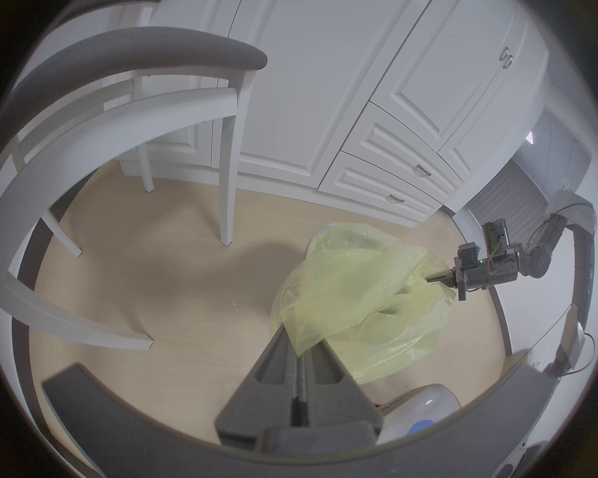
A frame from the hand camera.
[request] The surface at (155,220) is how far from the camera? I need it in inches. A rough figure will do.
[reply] Approximately 16 inches
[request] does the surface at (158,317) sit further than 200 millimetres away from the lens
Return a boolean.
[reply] True
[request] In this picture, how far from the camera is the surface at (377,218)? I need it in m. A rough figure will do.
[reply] Approximately 0.84 metres
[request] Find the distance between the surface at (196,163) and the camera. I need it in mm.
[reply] Approximately 458 millimetres
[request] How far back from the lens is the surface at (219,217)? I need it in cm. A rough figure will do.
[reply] Approximately 49 centimetres
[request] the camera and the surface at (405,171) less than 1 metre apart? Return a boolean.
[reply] True
